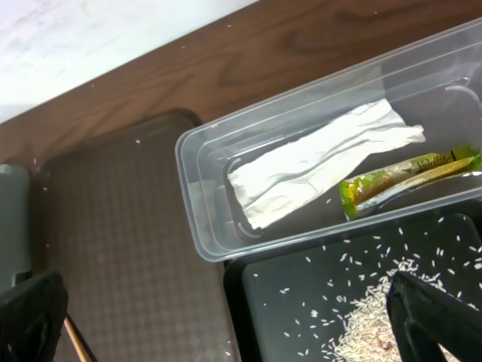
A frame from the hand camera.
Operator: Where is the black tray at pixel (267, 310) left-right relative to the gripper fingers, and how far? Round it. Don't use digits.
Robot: five centimetres to the right
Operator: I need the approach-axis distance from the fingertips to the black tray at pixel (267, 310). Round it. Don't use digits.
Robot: twenty-one centimetres
